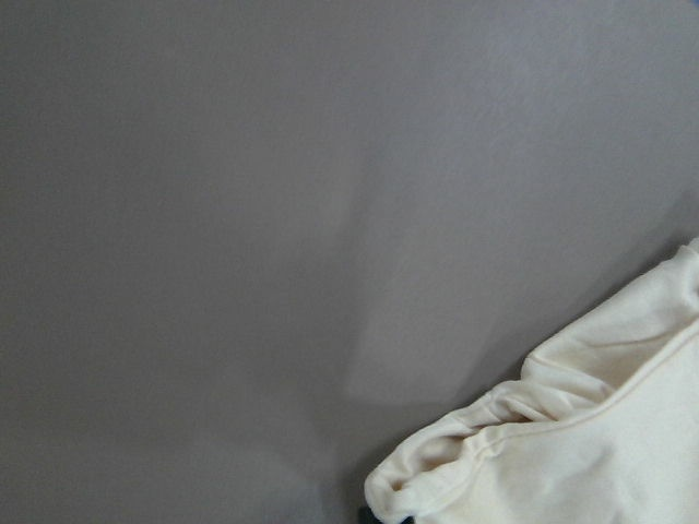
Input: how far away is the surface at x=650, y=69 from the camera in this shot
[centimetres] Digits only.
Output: 20.3
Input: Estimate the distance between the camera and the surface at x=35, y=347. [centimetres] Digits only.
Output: 15.2
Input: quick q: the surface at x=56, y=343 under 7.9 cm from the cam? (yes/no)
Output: No.
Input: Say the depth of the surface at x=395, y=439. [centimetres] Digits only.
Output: 18.3
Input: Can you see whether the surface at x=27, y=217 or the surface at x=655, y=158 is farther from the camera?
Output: surface at x=655, y=158
